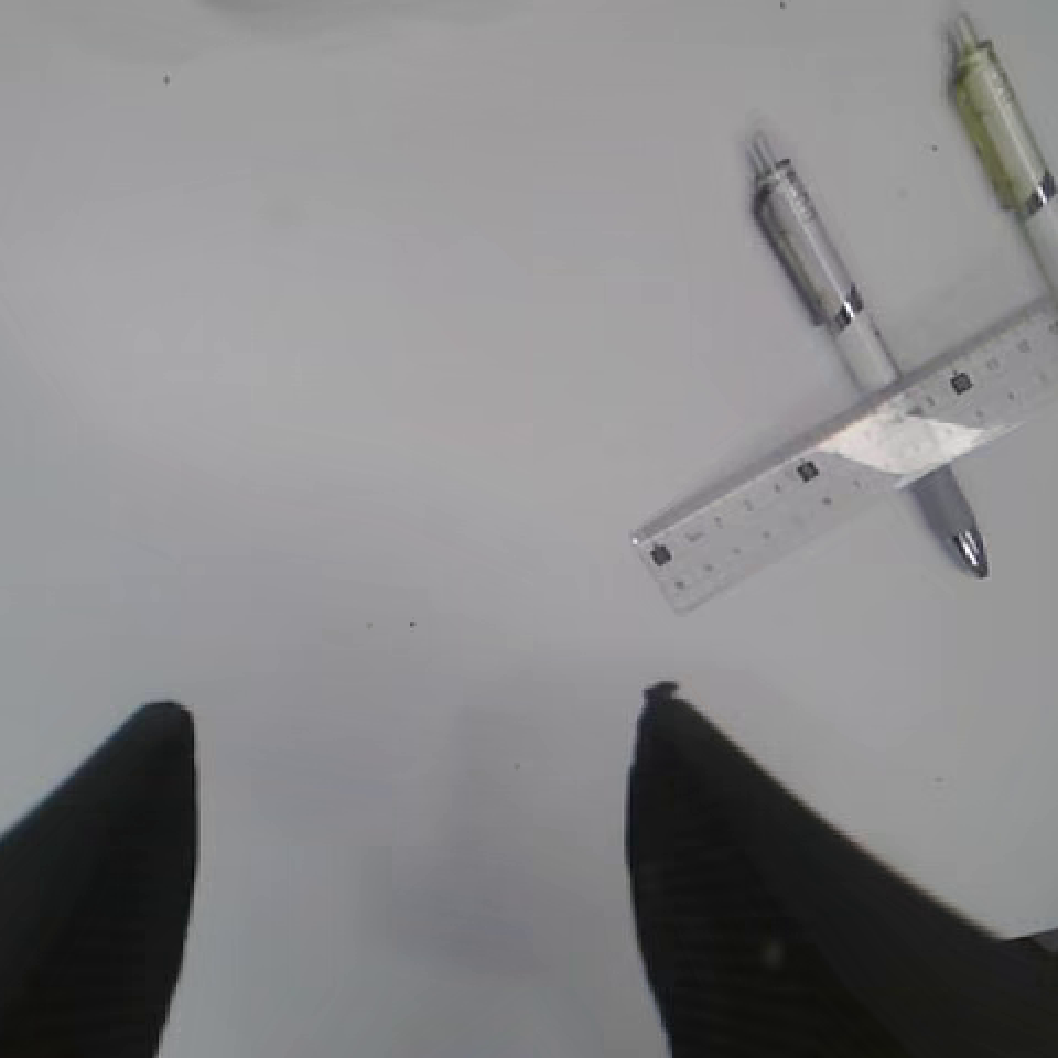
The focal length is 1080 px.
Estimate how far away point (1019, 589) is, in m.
0.330
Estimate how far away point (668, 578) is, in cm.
32.8
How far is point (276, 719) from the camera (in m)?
0.327
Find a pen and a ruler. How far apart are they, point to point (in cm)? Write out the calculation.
Pen: pixel (785, 214), depth ≈ 32.0 cm
Ruler: pixel (981, 386), depth ≈ 31.7 cm
Difference across the image ≈ 7.5 cm
Depth difference = 32.0 - 31.7 = 0.3 cm
Total distance = sqrt(difference across the image^2 + depth difference^2) = sqrt(7.5^2 + 0.3^2) = 7.5 cm
